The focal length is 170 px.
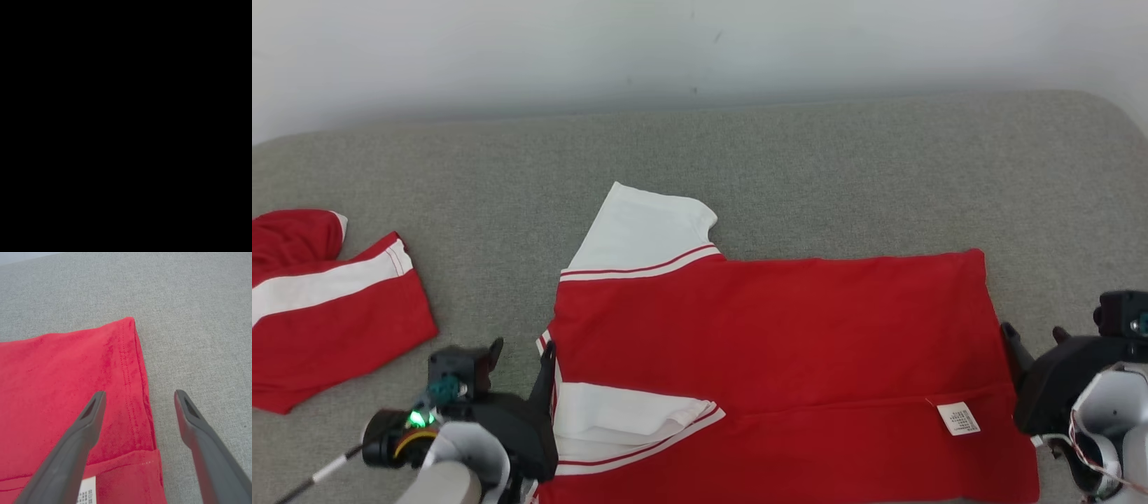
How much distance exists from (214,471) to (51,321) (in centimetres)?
23.3

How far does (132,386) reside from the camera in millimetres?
170

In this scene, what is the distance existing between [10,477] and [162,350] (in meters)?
0.190

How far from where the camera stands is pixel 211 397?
0.164 meters

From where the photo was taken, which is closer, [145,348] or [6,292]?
[145,348]

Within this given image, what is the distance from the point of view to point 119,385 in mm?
174

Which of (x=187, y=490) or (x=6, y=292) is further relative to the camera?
(x=6, y=292)

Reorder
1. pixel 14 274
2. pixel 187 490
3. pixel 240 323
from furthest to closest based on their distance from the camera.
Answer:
pixel 14 274 > pixel 240 323 > pixel 187 490

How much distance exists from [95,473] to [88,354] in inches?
4.61

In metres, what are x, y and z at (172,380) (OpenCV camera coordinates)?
(0.048, 0.003, 0.175)

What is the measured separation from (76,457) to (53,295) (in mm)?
244

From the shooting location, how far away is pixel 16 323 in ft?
0.756

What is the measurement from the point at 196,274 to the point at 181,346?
135 millimetres

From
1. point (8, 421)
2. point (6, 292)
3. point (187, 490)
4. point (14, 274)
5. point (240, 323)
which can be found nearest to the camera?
point (187, 490)

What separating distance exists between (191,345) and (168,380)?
0.173 ft

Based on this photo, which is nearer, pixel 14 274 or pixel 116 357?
pixel 116 357

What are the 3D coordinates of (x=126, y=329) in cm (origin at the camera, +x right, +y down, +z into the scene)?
(0.1, -5.2, 19.2)

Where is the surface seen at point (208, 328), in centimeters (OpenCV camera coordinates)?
(10.0, -6.0, 20.0)

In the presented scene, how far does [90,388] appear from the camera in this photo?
17.8cm

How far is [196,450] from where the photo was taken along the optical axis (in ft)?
0.235

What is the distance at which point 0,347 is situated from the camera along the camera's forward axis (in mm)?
212

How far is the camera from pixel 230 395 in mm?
163

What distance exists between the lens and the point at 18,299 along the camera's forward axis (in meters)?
0.254
